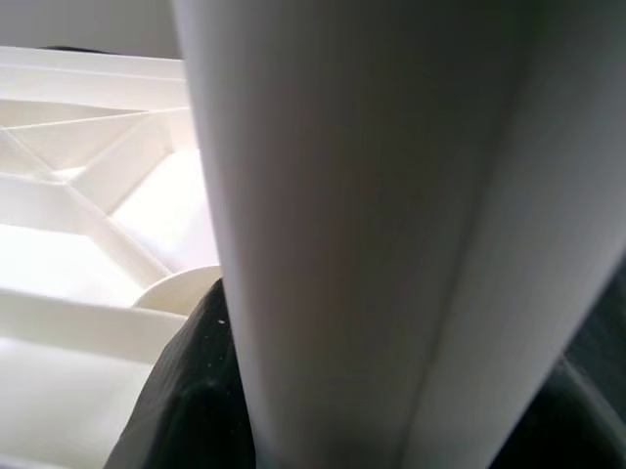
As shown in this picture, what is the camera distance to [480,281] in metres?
0.053

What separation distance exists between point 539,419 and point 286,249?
1.89 inches

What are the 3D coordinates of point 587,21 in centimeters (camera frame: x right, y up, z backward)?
(2.8, 2.1, -4.0)

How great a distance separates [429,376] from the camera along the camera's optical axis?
0.198 feet

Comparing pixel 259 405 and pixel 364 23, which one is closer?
pixel 364 23

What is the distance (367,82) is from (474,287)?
3.1 centimetres

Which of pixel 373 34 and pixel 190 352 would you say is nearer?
pixel 373 34

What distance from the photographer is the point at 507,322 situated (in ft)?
0.189

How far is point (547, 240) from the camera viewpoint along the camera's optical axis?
52mm

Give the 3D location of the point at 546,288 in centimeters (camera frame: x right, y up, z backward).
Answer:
(3.4, -0.9, -5.7)

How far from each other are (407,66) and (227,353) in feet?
0.155

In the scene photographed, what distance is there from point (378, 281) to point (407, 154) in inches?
0.68

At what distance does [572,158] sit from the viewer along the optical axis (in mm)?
47

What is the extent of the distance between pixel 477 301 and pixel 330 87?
0.115ft

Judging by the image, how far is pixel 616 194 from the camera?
0.168ft

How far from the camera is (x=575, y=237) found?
0.053m

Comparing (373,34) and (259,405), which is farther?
(259,405)

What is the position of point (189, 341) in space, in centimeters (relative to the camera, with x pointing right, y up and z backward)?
(-2.0, -1.8, -6.3)

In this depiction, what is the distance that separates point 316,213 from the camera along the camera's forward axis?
0.162 feet

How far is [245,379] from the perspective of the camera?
2.44 inches
